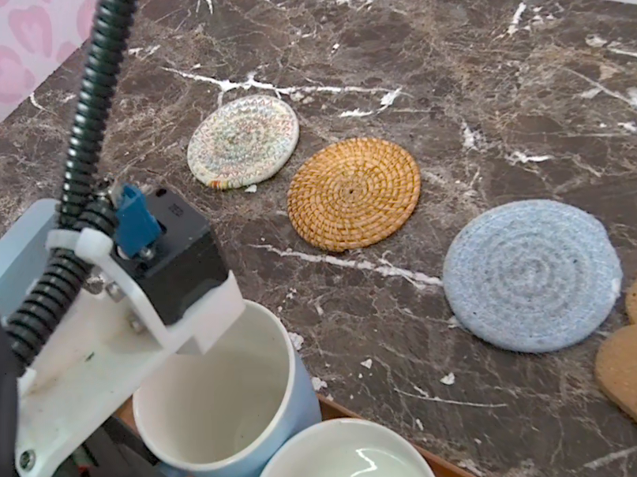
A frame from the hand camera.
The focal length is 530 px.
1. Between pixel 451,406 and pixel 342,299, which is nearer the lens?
Pixel 451,406.
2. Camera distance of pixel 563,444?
293mm.
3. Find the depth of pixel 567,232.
362mm.
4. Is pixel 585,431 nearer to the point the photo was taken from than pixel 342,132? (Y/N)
Y.
